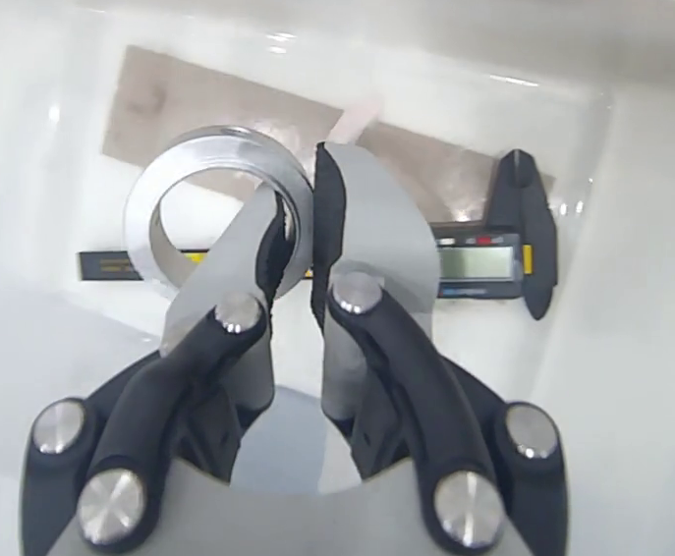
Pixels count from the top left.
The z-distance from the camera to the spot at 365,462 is 9.1 centimeters.
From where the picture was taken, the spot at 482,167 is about 20.9 centimeters away.
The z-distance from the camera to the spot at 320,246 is 11.7 centimeters.
